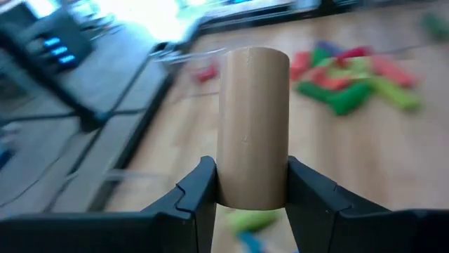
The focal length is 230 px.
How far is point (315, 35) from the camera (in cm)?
53.1
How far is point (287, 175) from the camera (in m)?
0.090
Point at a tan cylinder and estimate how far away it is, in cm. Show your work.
Location: (253, 132)
Opposite edges: (250, 208), (256, 47)
Span in the image = √((256 - 250)² + (208 - 47)²) = 161 px
Actual span ≈ 5.9 cm
Distance from the camera = focal length · actual span / span in the image = 230 · 5.9 / 161 = 8.4 cm
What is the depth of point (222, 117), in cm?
9.0
